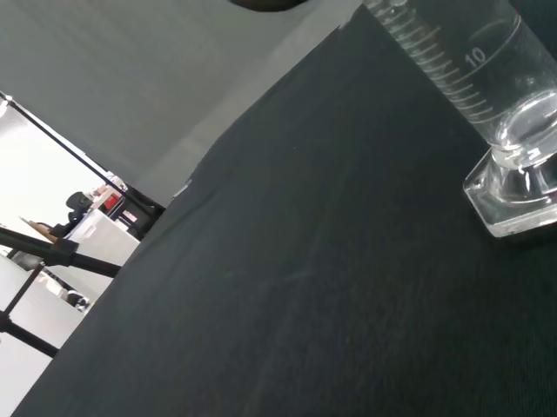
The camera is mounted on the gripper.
Looking at point [472, 250] and point [208, 323], the camera sits closer to point [472, 250].
The depth of point [104, 81] is 2.10 metres.
Seen from the camera, point [298, 36] lies at a depth of 1.71 metres.
From where the picture was taken, point [394, 329] is about 0.16 metres away.
Relative to the camera, point [175, 171] sits at a depth of 2.30 metres.
